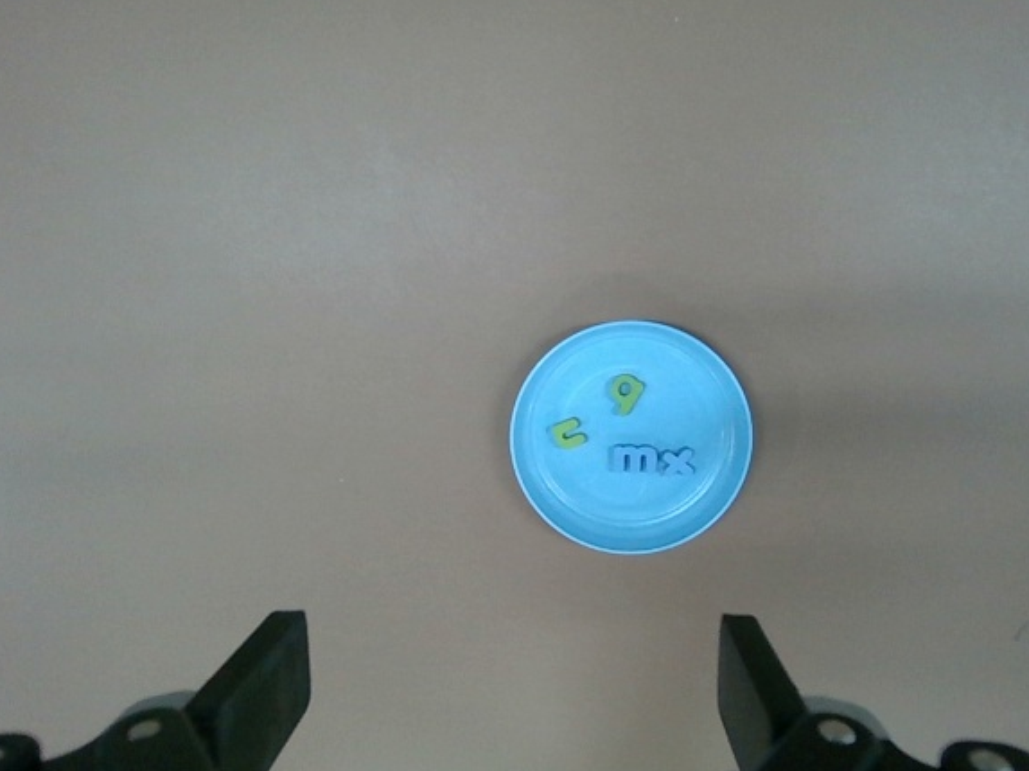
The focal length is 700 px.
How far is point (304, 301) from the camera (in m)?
0.598
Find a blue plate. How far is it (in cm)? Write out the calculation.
Pixel: (633, 417)
Edges: (510, 437), (751, 437)
Apparent span = 751 − 510 = 241 px
True span ≈ 20.0 cm
Distance = focal length × true span / apparent span = 700 × 20.0 / 241 = 58.1 cm
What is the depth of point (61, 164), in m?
0.587
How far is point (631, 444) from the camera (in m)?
0.598
